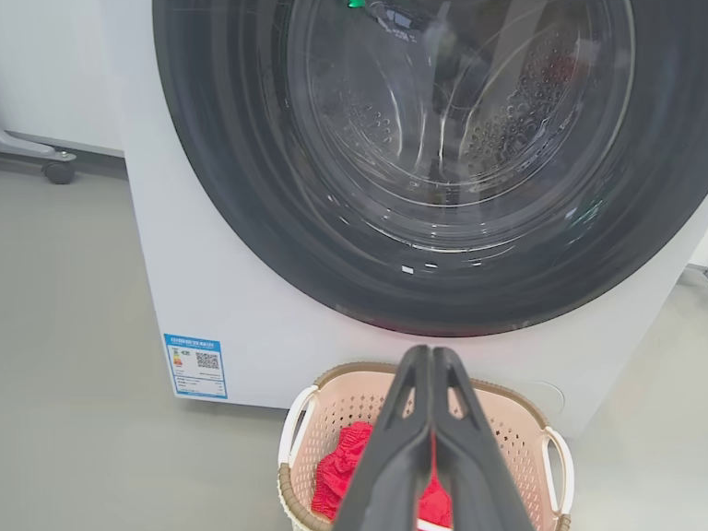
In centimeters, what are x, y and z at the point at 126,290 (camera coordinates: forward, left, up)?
(77.4, 35.5, -4.2)

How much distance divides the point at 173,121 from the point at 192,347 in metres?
0.259

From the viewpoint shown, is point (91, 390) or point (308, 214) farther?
point (91, 390)

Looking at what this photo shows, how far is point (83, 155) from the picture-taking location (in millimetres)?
1192

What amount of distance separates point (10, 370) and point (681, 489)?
88.9 centimetres

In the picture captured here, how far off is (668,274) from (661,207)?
5.16 inches

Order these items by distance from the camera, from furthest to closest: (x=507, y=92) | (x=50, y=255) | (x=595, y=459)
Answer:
(x=50, y=255) → (x=595, y=459) → (x=507, y=92)

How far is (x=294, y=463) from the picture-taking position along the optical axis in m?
0.400

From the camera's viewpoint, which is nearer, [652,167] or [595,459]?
[652,167]

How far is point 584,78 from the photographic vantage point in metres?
0.360

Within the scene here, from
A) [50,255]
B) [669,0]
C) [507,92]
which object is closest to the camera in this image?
[669,0]

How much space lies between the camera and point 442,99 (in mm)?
403

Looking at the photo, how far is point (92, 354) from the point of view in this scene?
65.3cm

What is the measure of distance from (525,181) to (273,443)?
414 millimetres

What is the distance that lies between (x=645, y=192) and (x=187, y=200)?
390 mm

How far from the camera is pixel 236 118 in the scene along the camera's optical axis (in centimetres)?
36.6

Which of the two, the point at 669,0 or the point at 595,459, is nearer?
the point at 669,0

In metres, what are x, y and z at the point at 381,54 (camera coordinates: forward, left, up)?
(0.387, -0.024, 0.177)

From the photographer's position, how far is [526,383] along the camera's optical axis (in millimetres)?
512

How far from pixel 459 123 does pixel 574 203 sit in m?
0.128

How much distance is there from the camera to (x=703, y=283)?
1.059 m

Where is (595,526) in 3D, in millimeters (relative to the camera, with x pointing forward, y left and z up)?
(490, -285, -313)

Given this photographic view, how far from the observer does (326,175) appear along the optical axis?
419 mm
